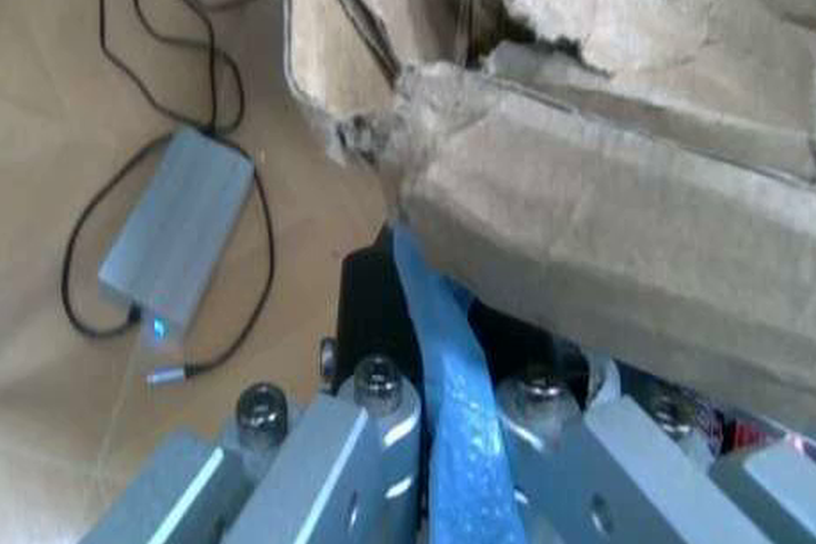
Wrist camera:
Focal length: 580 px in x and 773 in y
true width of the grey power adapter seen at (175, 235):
14.2 cm
